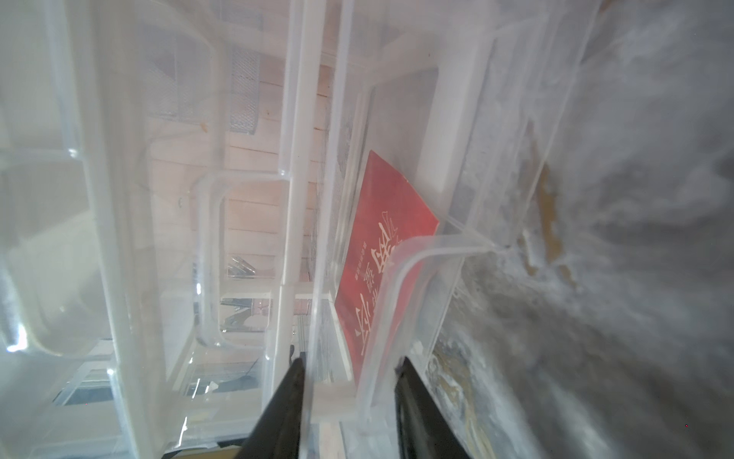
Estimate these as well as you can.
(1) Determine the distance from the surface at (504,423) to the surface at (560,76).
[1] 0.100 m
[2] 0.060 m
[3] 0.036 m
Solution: 1
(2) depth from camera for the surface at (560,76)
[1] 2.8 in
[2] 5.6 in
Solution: 1
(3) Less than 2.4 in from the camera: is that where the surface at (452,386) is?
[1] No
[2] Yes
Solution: 1
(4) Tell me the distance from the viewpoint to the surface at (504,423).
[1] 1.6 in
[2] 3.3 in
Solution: 2
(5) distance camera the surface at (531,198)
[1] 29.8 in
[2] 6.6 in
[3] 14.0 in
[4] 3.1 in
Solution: 4
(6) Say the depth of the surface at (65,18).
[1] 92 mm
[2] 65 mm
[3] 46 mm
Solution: 2
